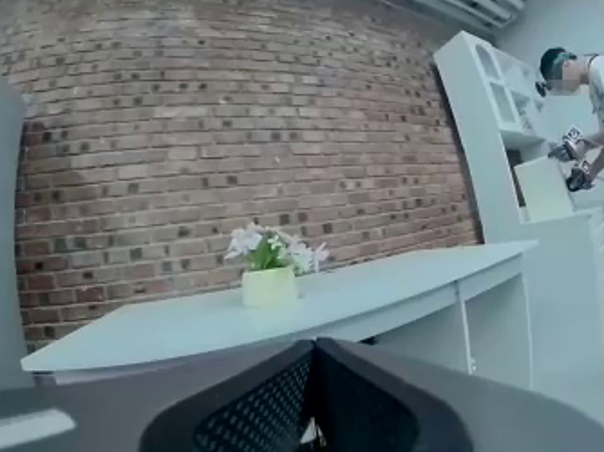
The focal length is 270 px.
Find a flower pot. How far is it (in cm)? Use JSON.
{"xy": [263, 288], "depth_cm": 54.0}
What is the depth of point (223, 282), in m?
0.913
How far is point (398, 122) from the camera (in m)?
1.365
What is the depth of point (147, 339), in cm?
37.8
